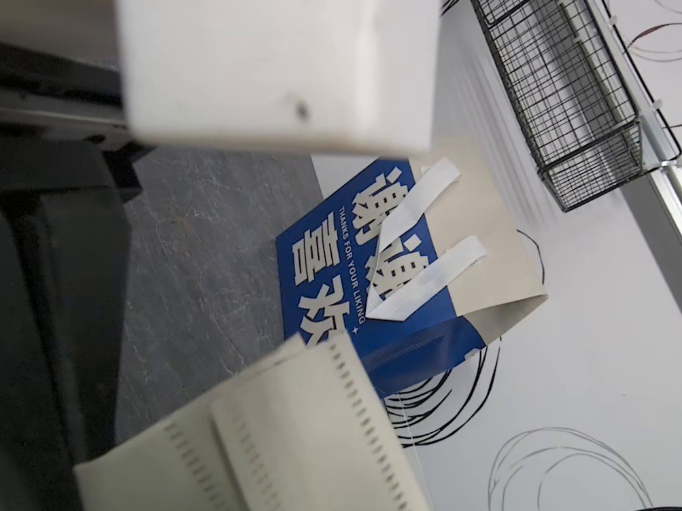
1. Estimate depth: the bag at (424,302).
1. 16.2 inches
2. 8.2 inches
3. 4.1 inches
1.
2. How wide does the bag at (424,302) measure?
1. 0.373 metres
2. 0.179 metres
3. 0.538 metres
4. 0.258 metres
4.
